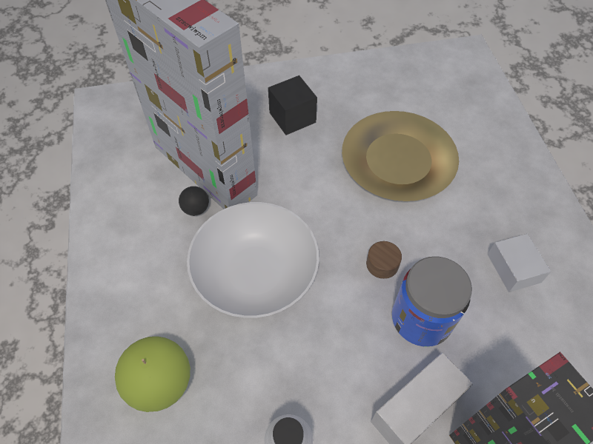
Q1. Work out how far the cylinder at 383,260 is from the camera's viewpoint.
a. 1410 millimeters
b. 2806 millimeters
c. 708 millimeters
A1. c

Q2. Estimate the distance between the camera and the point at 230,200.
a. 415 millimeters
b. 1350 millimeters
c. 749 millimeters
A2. c

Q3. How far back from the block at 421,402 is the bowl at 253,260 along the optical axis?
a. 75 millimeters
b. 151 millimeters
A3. b

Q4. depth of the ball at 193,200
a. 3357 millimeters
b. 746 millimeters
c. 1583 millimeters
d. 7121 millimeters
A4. b

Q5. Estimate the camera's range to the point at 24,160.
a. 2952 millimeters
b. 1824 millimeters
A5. b

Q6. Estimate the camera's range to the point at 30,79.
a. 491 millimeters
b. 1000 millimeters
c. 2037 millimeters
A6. c

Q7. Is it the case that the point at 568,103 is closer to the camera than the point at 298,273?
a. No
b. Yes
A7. a

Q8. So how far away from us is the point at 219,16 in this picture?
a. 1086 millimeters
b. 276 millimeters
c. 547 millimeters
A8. c

